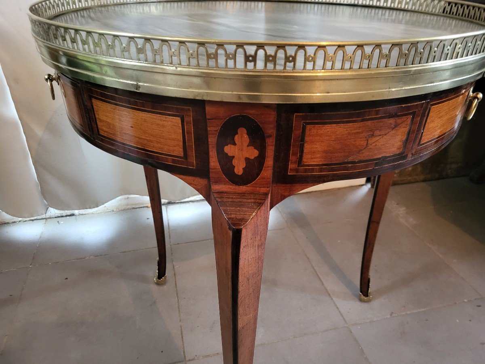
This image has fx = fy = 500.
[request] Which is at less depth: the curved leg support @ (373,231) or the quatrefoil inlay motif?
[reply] The quatrefoil inlay motif
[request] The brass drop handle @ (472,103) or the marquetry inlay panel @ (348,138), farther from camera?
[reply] The brass drop handle
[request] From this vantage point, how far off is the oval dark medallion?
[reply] 65.1 centimetres
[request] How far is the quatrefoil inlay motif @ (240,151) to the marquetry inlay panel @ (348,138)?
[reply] 14.2 centimetres
